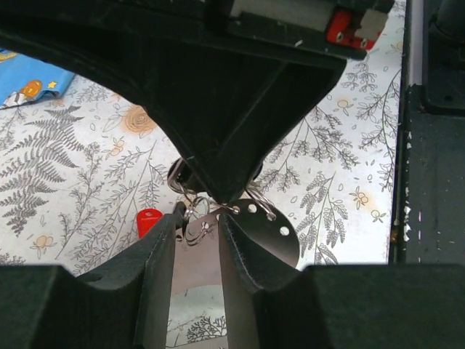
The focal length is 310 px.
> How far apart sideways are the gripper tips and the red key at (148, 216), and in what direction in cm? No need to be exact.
Left by 4 centimetres
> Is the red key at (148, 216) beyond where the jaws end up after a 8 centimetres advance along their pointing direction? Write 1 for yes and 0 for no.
0
